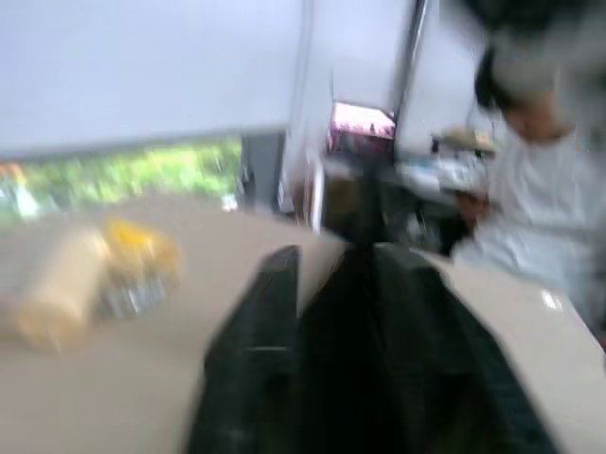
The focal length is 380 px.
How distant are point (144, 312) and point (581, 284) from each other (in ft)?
3.214

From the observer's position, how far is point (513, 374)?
0.204 feet

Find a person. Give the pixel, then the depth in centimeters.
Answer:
[542,179], 90.3 centimeters

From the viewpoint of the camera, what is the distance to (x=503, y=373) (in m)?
0.062

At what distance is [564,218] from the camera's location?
90.1cm

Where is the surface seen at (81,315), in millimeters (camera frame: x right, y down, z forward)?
(-198, 79, 331)

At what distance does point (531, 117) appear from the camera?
0.863 metres

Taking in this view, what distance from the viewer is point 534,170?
0.909 meters

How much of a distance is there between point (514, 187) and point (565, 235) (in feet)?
0.542

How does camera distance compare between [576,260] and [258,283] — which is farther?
[576,260]

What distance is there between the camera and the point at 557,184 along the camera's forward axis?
0.892m

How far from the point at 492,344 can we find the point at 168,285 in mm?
388

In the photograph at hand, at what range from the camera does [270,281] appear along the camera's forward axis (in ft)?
0.262

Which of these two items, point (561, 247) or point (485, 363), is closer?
point (485, 363)

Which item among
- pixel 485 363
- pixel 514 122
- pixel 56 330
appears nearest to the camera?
pixel 485 363

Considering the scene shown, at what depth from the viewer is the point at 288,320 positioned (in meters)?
0.070

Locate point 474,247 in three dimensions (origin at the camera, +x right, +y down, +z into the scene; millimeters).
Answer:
(451, 54, 998)

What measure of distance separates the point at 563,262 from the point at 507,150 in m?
0.306
